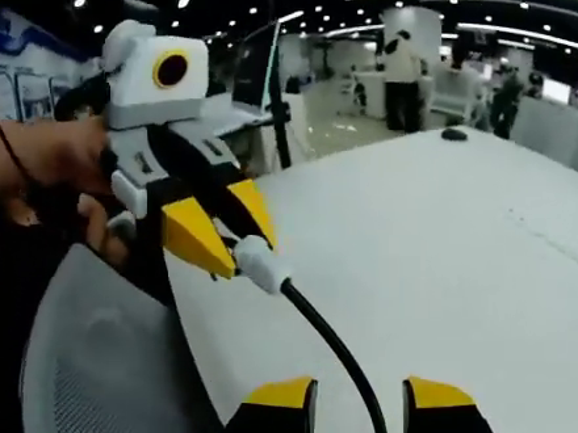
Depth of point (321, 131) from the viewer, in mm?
3781 millimeters
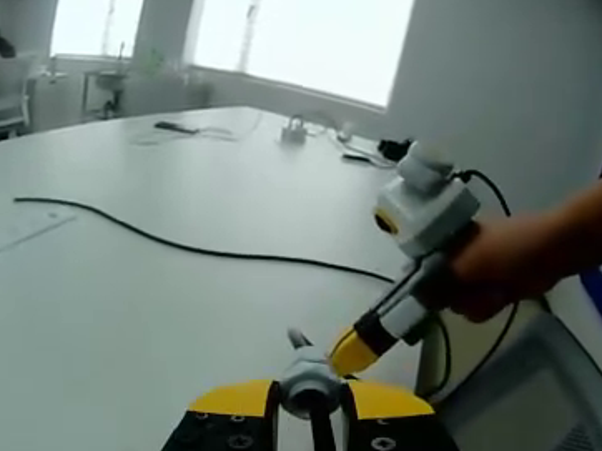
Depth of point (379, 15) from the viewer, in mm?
2108 millimeters
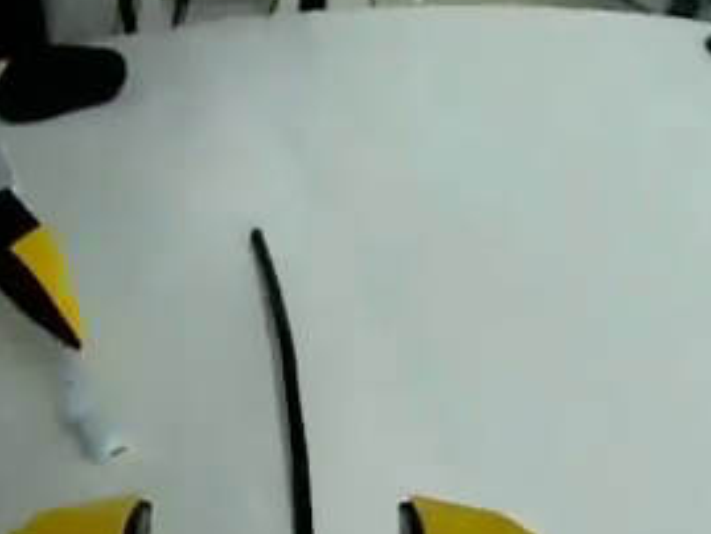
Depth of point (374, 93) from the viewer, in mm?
396 millimeters
